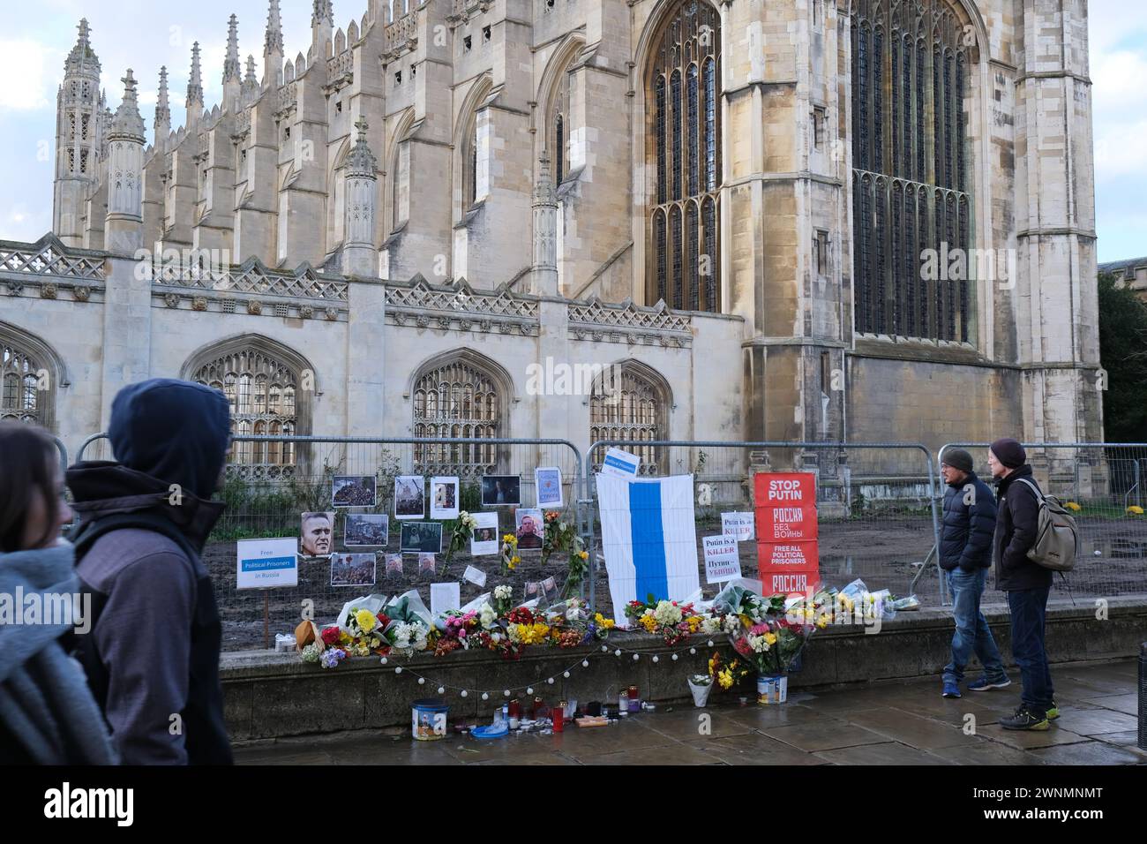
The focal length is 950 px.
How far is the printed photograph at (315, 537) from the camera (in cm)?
621.9
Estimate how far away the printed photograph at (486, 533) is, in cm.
669.9
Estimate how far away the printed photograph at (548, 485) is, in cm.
717.6
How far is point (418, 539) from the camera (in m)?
6.547
